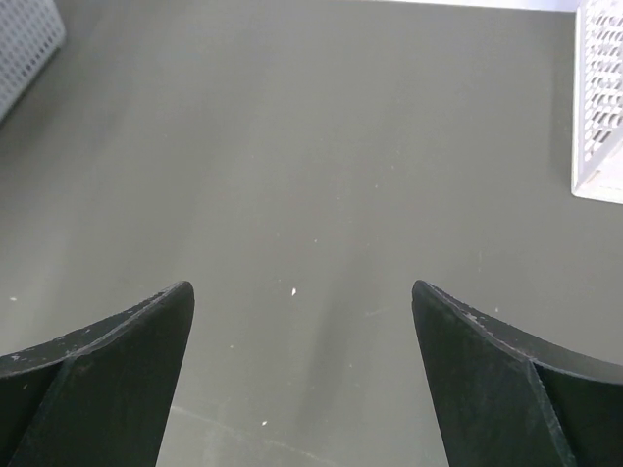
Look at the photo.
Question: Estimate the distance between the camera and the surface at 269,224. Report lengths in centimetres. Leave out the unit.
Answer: 36.9

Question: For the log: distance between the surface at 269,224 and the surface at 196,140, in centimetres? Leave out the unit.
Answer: 14.0

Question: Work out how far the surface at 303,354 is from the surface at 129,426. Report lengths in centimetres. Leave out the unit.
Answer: 22.8

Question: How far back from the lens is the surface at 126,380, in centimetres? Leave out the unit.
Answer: 9.2

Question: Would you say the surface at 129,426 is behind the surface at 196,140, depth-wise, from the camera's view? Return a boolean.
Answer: false

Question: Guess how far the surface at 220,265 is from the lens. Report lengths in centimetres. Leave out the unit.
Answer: 35.6

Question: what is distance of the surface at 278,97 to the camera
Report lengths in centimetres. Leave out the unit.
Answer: 44.0

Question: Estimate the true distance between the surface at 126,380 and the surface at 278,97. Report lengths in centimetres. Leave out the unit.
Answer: 39.7

